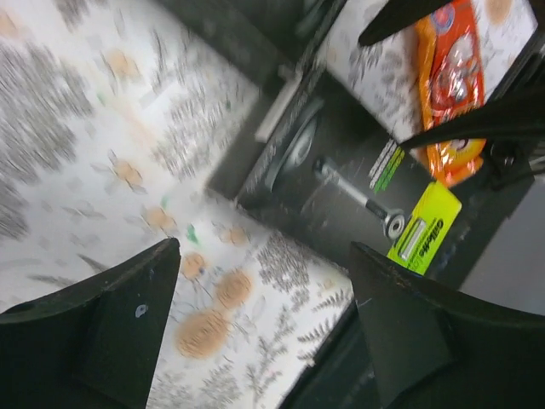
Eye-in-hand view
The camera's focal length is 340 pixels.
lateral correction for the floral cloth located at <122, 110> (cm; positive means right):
-8.3
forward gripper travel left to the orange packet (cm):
18.3
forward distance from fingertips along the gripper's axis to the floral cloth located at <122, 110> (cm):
8.6
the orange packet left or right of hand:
right
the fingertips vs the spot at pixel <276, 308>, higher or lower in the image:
higher
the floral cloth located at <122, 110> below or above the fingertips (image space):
above
